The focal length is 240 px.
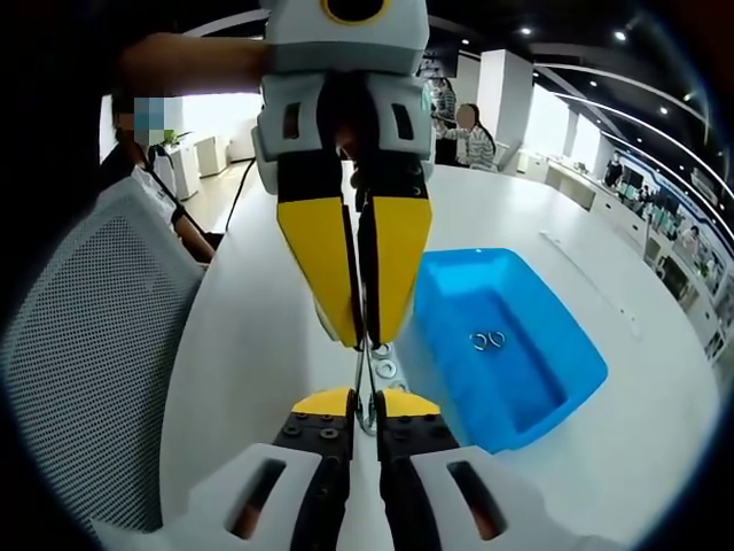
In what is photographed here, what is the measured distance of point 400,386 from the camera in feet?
0.54

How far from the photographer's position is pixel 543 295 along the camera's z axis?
18.3 centimetres

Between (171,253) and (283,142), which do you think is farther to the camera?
(171,253)

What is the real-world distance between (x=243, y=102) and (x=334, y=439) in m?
4.62

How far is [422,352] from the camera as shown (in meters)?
0.19

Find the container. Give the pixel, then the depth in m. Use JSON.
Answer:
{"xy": [551, 380], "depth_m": 0.157}

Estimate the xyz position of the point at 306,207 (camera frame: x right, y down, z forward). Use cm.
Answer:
(-1.9, -2.3, 7.0)

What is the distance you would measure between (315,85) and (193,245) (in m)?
0.81

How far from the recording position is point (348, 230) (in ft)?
0.24

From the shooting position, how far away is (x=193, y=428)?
116 millimetres

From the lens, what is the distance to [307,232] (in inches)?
2.75

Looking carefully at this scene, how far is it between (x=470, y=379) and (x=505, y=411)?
0.110 feet

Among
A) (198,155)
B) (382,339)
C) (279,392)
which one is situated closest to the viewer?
(382,339)

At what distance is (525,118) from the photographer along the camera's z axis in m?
2.91

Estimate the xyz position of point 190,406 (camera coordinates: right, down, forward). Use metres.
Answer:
(-0.134, 0.095, 0.129)

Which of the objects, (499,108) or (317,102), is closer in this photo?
(317,102)

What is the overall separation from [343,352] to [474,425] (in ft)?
0.37

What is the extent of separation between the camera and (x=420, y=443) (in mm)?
62
